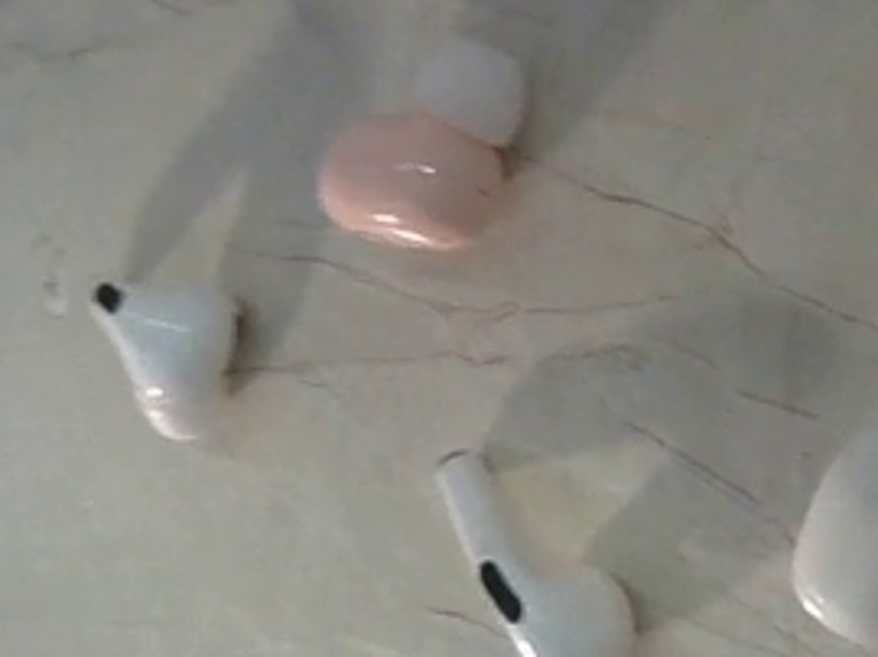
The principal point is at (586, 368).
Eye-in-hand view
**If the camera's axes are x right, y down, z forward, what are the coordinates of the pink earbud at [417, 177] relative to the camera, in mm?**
(-18, -20, 136)

